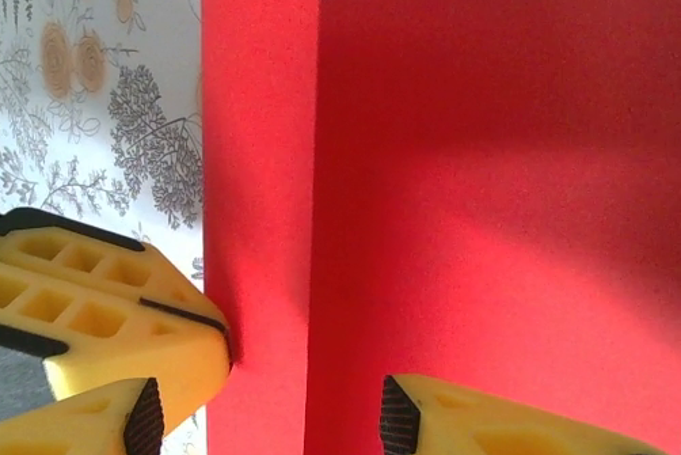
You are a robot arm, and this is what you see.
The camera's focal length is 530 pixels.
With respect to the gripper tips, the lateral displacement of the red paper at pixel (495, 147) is 0.05 metres to the right.
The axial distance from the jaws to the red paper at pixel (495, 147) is 0.04 metres.
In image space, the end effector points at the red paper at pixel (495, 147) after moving up.
